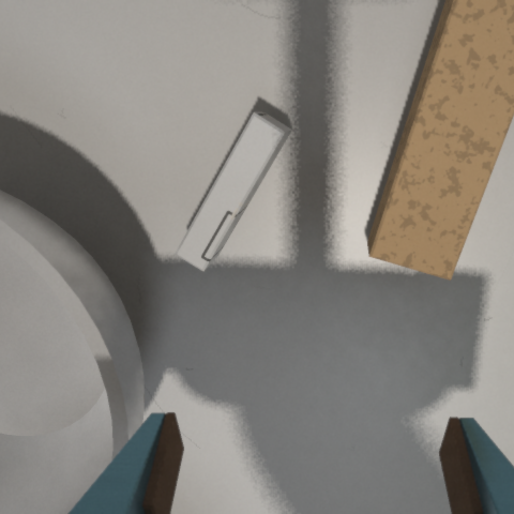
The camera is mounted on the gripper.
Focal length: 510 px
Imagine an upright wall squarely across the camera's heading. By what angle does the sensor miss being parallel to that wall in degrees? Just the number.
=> 71
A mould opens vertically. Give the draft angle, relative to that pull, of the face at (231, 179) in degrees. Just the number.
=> 90
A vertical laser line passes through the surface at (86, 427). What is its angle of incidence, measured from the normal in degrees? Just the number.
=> 48
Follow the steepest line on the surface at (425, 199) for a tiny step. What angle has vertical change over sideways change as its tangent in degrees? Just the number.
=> 0
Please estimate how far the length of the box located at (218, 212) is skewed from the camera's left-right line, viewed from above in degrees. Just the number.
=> 60
